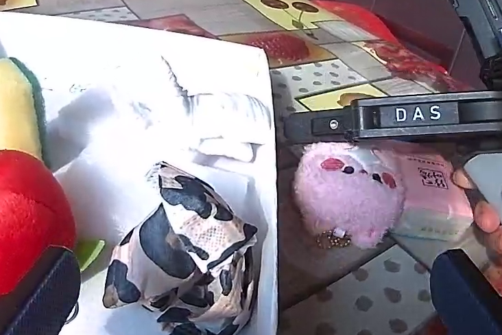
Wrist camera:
<question>Where in 3D space is the yellow sponge, relative to the camera? Use the camera axes x right, y down, z forward and give the answer in centimetres.</question>
<answer>(-12.2, -2.3, 18.4)</answer>
